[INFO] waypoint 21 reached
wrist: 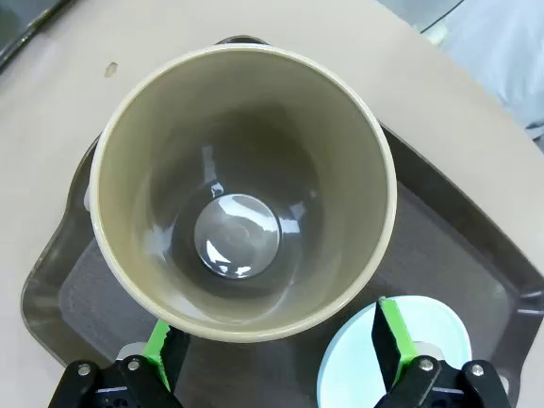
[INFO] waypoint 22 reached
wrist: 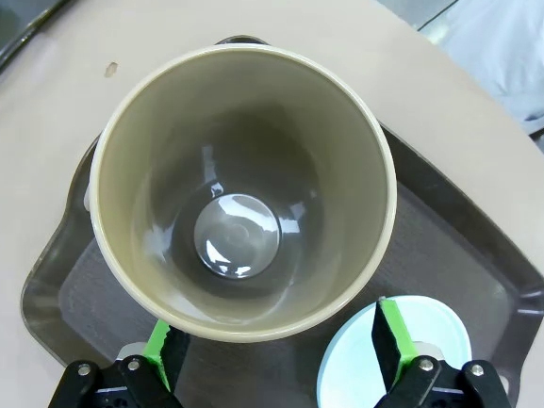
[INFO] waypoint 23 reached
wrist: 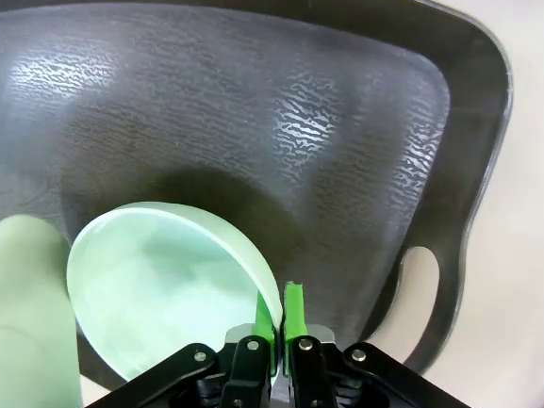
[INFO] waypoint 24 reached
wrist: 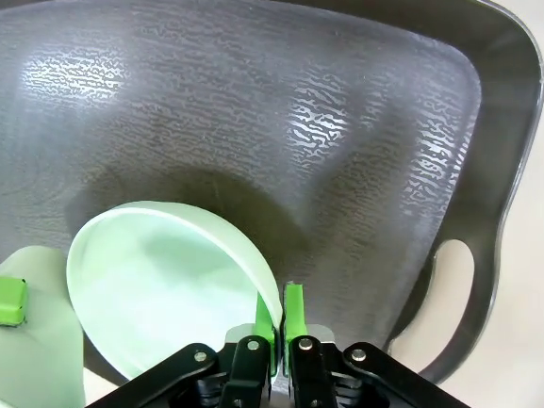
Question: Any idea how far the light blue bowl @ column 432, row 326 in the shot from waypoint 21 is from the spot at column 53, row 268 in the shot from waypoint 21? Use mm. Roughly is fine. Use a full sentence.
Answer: The distance separating the light blue bowl @ column 432, row 326 in the shot from waypoint 21 and the spot at column 53, row 268 in the shot from waypoint 21 is roughly 270 millimetres.

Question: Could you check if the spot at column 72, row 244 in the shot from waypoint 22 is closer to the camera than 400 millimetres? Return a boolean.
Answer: true

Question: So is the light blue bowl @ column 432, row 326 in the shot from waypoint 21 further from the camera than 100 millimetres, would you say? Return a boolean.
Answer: true

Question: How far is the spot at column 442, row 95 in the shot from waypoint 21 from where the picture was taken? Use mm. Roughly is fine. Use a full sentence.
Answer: The spot at column 442, row 95 in the shot from waypoint 21 has a depth from the camera of 300 millimetres.

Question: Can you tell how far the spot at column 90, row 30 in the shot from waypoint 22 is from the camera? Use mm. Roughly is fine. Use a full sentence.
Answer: The spot at column 90, row 30 in the shot from waypoint 22 sits 270 millimetres from the camera.

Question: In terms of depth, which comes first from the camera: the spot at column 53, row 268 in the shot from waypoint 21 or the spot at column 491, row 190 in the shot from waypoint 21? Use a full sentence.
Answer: When the spot at column 53, row 268 in the shot from waypoint 21 and the spot at column 491, row 190 in the shot from waypoint 21 are compared by distance to the camera, the closer is the spot at column 53, row 268 in the shot from waypoint 21.

